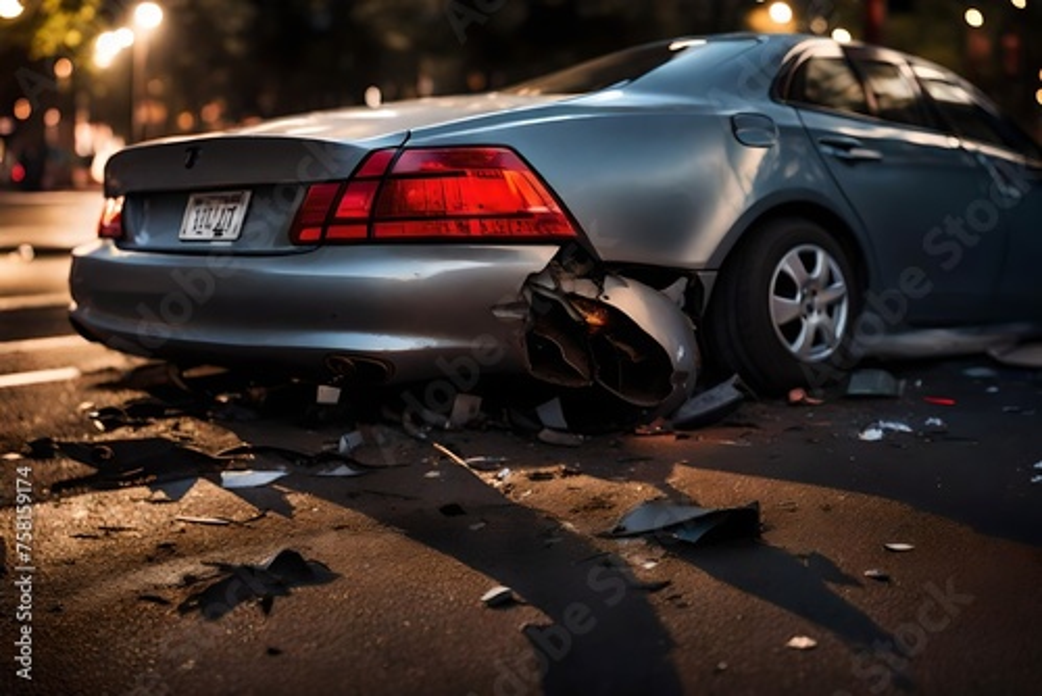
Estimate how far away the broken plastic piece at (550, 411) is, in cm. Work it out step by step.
Edges: (554, 397), (564, 430)
Actual span ≈ 11.8 cm
Span in the image = √((564 − 554)² + (430 − 397)²) = 34 px
Focal length ≈ 1400 px
Distance = focal length × actual span / span in the image = 1400 × 11.8 / 34 = 485.9 cm
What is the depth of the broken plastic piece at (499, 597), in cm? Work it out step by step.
Edges: (480, 602), (515, 592)
Actual span ≈ 7.9 cm
Span in the image = √((515 − 480)² + (602 − 592)²) = 36 px
Distance = focal length × actual span / span in the image = 1400 × 7.9 / 36 = 307.2 cm
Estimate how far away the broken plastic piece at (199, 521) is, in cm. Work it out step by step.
Edges: (175, 519), (231, 522)
Actual span ≈ 15.1 cm
Span in the image = √((231 − 175)² + (522 − 519)²) = 56 px
Distance = focal length × actual span / span in the image = 1400 × 15.1 / 56 = 377.5 cm
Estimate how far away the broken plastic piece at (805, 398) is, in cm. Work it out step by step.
Edges: (787, 399), (824, 400)
Actual span ≈ 14.1 cm
Span in the image = √((824 − 787)² + (400 − 399)²) = 37 px
Distance = focal length × actual span / span in the image = 1400 × 14.1 / 37 = 533.5 cm
